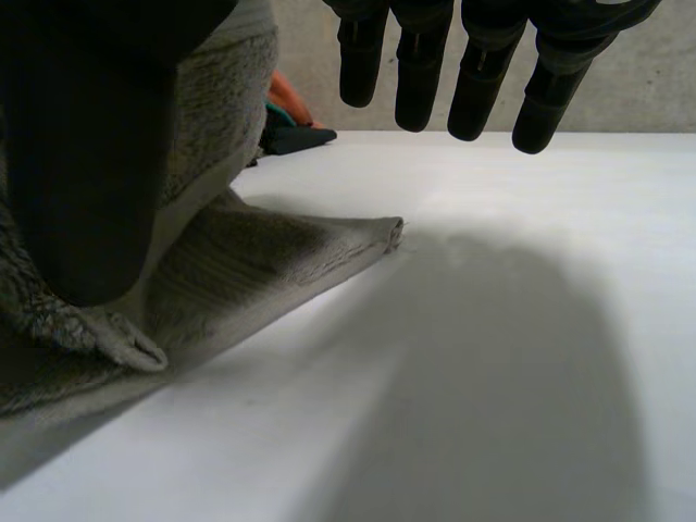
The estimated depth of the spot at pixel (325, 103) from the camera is 70.4 cm.
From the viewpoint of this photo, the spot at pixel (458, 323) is 14.7 cm away.
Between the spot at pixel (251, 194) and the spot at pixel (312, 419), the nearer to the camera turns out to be the spot at pixel (312, 419).
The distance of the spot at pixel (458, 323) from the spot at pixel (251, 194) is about 21.0 cm.
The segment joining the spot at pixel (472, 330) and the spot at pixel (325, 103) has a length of 62.9 cm.
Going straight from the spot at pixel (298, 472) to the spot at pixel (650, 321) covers 12.3 cm.
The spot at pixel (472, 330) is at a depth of 14.3 cm.
